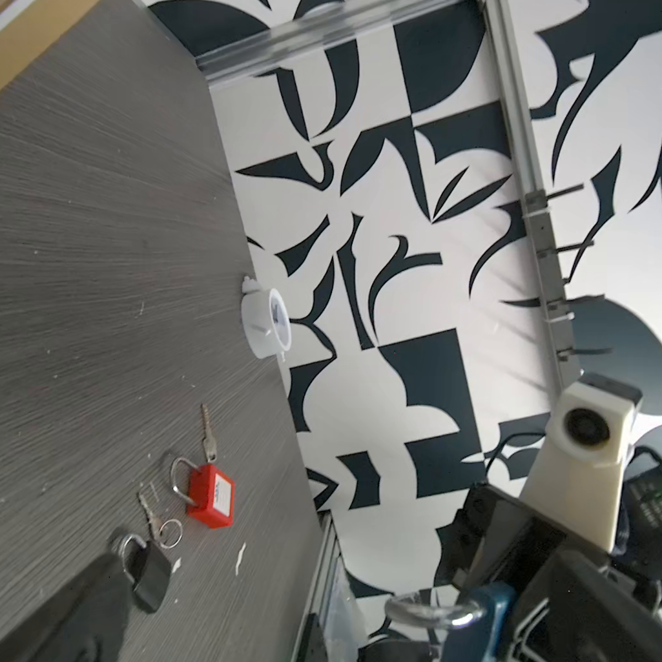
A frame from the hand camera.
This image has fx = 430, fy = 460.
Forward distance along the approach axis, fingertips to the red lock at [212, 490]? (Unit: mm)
212 millimeters

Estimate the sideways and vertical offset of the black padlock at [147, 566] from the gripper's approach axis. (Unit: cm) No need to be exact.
Left 12 centimeters / down 17 centimeters

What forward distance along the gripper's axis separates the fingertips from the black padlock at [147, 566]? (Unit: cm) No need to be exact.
13 centimeters

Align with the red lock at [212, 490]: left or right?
Left

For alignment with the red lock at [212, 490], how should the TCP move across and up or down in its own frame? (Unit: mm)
Left 99 millimeters / down 188 millimeters

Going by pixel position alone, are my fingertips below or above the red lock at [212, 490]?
Below

